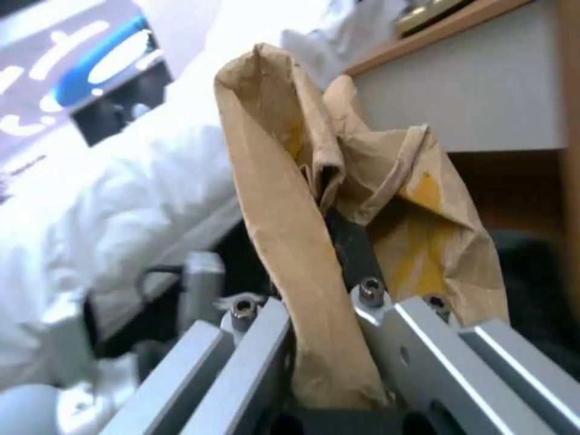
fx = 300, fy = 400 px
The range from the camera to the spot at pixel (146,220) is 55.2 cm.
Measured from the camera, the spot at pixel (20,270) is 46.6 cm away.
Looking at the spot at pixel (83,337) and the spot at pixel (344,24), what sits nearer the lens is the spot at pixel (83,337).
The spot at pixel (196,232) lies at roughly 60.1 cm from the camera.
Measured from the camera, the spot at pixel (92,193) sits behind the spot at pixel (473,107) by 7.1 cm.
